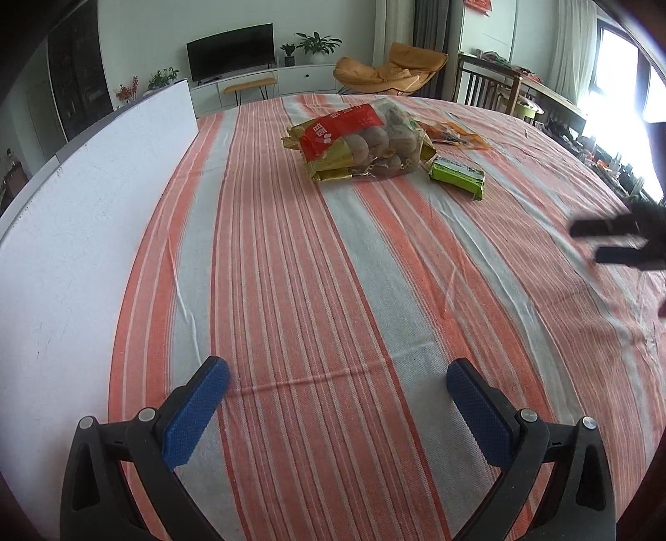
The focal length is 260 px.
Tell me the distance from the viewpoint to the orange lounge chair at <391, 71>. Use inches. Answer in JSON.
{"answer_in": 50.8}

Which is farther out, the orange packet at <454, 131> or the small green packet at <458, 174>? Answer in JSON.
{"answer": "orange packet"}

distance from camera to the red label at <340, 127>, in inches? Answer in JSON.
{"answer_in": 6.6}

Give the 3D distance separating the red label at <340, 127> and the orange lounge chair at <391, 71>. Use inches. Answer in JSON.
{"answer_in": 71.6}

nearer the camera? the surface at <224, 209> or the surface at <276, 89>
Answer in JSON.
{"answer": "surface at <224, 209>"}

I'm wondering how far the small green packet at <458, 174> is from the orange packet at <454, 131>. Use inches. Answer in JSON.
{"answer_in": 6.2}

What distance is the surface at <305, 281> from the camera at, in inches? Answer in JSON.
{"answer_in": 5.5}

